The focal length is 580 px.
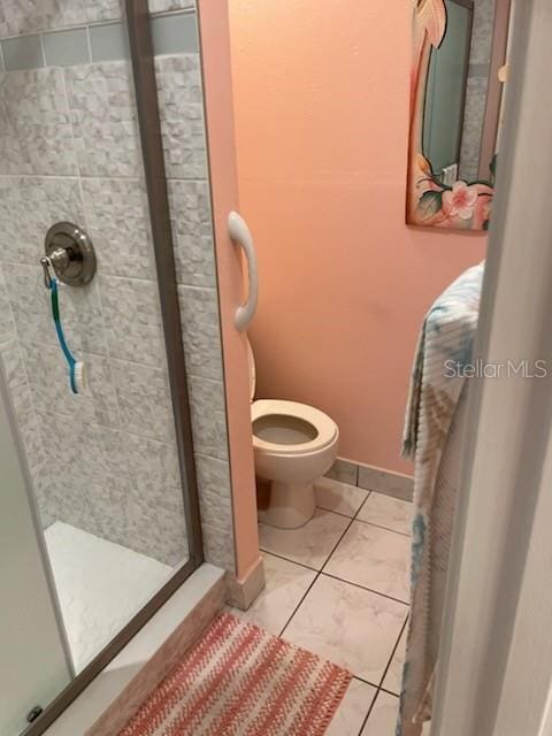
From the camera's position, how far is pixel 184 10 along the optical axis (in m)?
1.17

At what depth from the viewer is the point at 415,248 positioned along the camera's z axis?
1.84m

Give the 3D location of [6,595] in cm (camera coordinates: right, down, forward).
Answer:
(-57, 48, 121)

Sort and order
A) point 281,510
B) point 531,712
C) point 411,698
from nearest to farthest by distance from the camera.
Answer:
point 531,712 < point 411,698 < point 281,510

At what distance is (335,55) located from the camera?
1.75 meters

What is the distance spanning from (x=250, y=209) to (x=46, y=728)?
1653mm

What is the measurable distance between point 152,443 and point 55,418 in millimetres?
409

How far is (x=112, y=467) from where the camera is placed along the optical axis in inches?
71.4

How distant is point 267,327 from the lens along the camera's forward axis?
2246 millimetres

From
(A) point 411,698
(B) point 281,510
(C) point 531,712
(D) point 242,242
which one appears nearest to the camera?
(C) point 531,712

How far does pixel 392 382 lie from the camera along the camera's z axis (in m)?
2.07

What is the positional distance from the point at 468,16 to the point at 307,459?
136 centimetres

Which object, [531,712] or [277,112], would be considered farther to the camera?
[277,112]

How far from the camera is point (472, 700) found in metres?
0.45

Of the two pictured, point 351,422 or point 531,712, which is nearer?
point 531,712

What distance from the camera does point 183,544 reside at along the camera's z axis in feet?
5.81

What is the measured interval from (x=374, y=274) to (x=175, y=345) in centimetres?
80

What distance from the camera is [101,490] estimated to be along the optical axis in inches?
74.4

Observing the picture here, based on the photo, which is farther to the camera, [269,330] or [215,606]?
[269,330]

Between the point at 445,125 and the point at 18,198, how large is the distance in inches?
47.7

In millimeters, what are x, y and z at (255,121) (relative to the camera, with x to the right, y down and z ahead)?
(-68, -839, 1959)

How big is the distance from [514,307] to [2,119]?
155 cm

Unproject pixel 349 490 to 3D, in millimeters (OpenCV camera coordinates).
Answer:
(293, 491, 2311)
